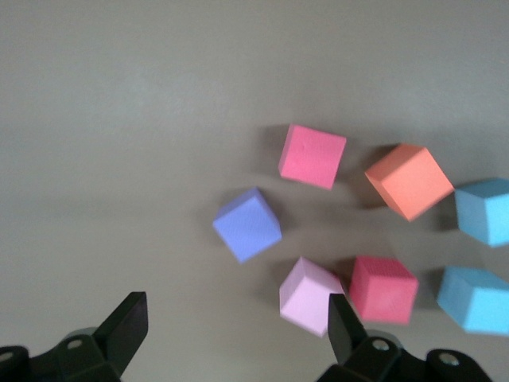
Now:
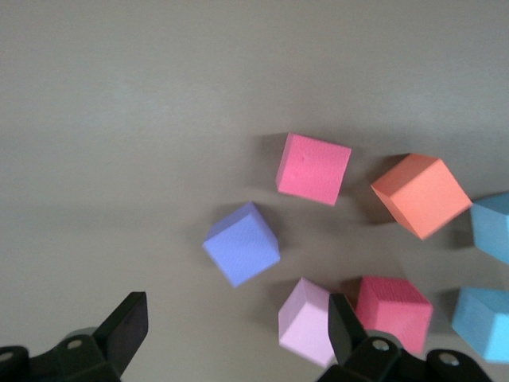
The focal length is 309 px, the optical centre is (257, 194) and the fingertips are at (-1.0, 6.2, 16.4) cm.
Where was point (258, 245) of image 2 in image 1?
[262, 225]
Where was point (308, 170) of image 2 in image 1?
[308, 158]
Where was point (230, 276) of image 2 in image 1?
[236, 253]
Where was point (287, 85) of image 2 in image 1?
[289, 80]
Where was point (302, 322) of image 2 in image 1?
[301, 295]
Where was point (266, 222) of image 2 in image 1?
[268, 205]
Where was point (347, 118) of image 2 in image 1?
[344, 111]
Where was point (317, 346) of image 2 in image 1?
[314, 317]
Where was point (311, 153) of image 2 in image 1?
[310, 142]
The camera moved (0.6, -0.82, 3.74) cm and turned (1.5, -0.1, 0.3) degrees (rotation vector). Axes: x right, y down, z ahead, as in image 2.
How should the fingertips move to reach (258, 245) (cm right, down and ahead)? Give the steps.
Match in image 1: (262, 225)
Lens distortion: small
Corrected for the turn = (262, 225) rotated by (-1.5, 0.1, -0.3) degrees = (263, 233)
Parallax in y = 233 - 245 = -12 px
Pixels from centre = 233 - 194 = 39 px
Depth = (focal length * move down - pixels from centre * move ahead) / parallax = (309 * (-0.82) - 39 * 3.74) / (-12) = (-253.38 - 145.86) / (-12) = -399.24 / (-12) = 33.3 cm
Right of the camera = (x - centre x) * depth / focal length = (258 - 257) * 33.3 / 309 = 0.1 cm
Down from the camera = (y - centre y) * depth / focal length = (245 - 194) * 33.3 / 309 = 5.5 cm
Offset = (right, down, depth) - fingertips = (0.1, 5.5, 33.3) - (-1.0, 6.2, 16.4) = (1.1, -0.7, 16.9) cm
Between the fingers? no
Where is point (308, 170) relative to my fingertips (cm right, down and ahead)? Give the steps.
Match in image 1: (308, 158)
Lens distortion: small
Corrected for the turn = (308, 158) rotated by (-1.5, 0.1, -0.3) degrees = (308, 166)
Parallax in y = 166 - 170 = -4 px, too small to triangulate
Depth ≈ 31.0 cm
Right of the camera = (x - centre x) * depth / focal length = (308 - 257) * 31.0 / 309 = 5.1 cm
Down from the camera = (y - centre y) * depth / focal length = (170 - 194) * 31.0 / 309 = -2.4 cm
Offset = (right, down, depth) - fingertips = (5.1, -2.4, 31.0) - (-1.0, 6.2, 16.4) = (6.1, -8.6, 14.6) cm
Between the fingers? no
